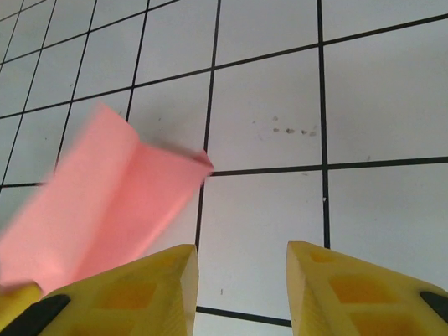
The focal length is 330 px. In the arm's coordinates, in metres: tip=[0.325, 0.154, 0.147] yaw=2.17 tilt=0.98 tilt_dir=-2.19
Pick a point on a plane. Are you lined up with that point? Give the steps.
Plane: pixel (109, 194)
Spot straight below the gripper: (341, 274)
Gap right in the image ≈ -0.154 m
Gap up in the image ≈ 0.060 m
Image right, in the arm's axes = (cos(yaw), sin(yaw)) = (cos(2.17), sin(2.17)) = (-0.564, 0.826)
Image up, in the arm's axes = (-sin(yaw), cos(yaw)) = (-0.826, -0.564)
Move = gap right × image right + gap up × image up = -0.154 × (-0.564, 0.826) + 0.060 × (-0.826, -0.564) = (0.037, -0.161) m
Goal = tip + move = (0.325, 0.154) + (0.037, -0.161) = (0.362, -0.007) m
Length of the move = √(0.037² + (-0.161)²) = 0.165 m
Lined up (within 0.02 m)? 0.165 ≥ 0.02, so no
